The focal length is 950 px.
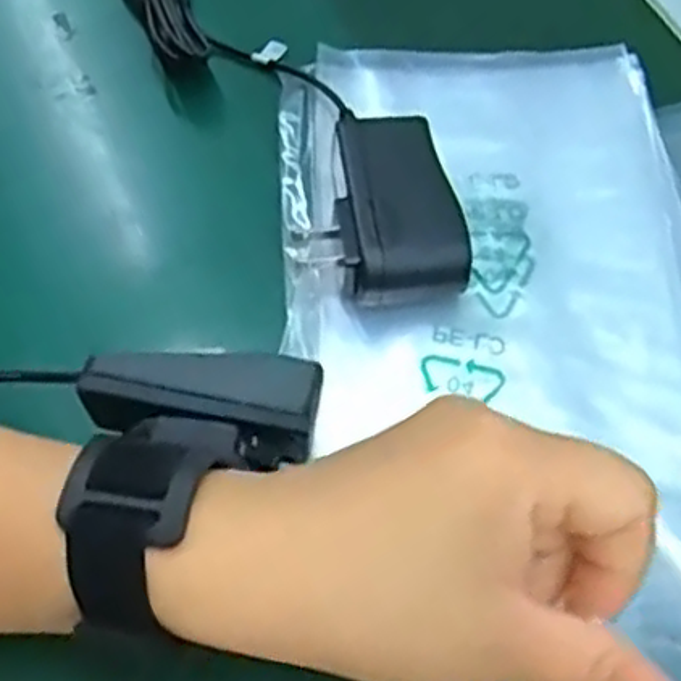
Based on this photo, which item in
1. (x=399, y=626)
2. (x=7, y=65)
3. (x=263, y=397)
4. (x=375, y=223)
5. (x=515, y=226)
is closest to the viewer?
(x=399, y=626)

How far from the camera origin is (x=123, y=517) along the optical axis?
230 millimetres

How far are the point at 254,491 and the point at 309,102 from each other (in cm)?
21.0

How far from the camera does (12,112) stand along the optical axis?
750mm

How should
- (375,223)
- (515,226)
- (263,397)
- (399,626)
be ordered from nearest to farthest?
(399,626) → (263,397) → (375,223) → (515,226)

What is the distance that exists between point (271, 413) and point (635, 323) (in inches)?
6.12

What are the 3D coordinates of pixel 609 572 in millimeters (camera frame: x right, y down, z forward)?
(63, 55, 233)

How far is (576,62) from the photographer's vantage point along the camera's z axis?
1.361 feet

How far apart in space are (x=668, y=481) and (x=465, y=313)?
0.296ft

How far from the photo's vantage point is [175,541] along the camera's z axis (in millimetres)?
229

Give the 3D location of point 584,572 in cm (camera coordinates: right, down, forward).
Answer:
(5.9, 5.6, 23.8)

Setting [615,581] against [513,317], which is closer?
[615,581]

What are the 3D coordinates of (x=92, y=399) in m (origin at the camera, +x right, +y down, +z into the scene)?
(-0.073, 0.017, 0.273)

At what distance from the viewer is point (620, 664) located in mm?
224

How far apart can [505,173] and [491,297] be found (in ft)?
0.191

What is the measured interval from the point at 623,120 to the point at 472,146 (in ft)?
0.210

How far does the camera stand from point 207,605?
23.0 centimetres

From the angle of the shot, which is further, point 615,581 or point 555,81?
point 555,81

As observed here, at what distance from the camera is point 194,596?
229 millimetres

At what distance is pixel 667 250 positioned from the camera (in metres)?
0.371

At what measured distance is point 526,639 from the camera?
22.2 cm

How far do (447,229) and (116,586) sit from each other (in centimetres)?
17.8

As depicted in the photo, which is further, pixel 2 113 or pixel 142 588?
pixel 2 113
